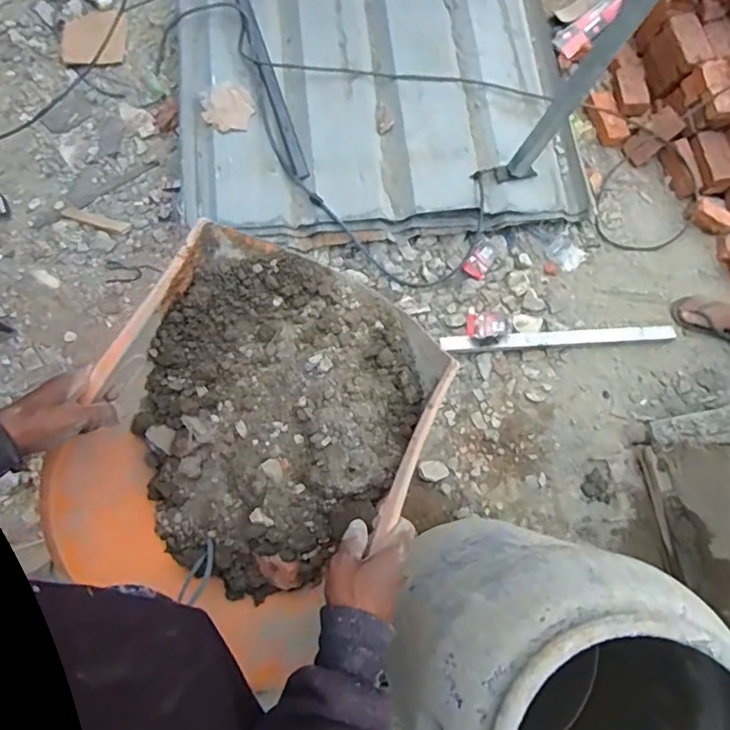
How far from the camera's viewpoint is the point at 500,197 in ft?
5.138

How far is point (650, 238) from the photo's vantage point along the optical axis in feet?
5.373

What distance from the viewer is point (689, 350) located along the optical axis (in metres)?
1.566

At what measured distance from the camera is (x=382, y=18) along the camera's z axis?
1666mm

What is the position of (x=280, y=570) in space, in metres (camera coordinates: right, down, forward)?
(-0.092, 0.223, 0.605)

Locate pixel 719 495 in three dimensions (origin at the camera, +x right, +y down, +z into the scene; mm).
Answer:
(737, 273, 1163)

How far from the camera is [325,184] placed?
1532mm

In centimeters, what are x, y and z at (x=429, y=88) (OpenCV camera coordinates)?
(18.8, -80.9, 163.2)

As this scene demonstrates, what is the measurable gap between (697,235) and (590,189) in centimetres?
34.3

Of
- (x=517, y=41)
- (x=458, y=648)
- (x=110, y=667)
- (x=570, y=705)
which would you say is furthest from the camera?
(x=517, y=41)

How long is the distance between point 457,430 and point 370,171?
75.1 centimetres

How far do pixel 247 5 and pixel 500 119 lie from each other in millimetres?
813

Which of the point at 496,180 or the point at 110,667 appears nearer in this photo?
the point at 110,667

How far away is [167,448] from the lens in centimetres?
61.3

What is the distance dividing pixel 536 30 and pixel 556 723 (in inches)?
73.96

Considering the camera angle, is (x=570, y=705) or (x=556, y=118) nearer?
(x=570, y=705)

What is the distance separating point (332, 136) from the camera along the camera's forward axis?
62.31 inches

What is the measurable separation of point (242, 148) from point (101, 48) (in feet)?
1.801

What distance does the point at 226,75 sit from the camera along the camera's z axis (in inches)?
63.28

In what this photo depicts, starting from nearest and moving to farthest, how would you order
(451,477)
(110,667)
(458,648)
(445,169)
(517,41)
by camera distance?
(110,667) < (458,648) < (451,477) < (445,169) < (517,41)

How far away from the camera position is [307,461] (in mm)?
567

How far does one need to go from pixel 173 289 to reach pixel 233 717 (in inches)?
14.55
